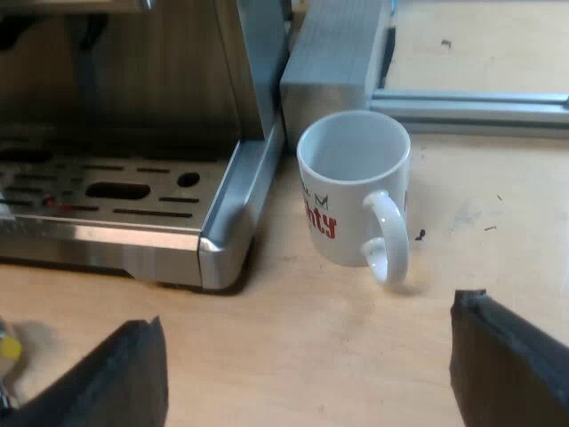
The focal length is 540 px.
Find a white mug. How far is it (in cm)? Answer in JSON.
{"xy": [356, 191], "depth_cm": 36.9}
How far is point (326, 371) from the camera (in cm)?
37.6
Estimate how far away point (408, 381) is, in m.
0.364
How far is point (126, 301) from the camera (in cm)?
43.7
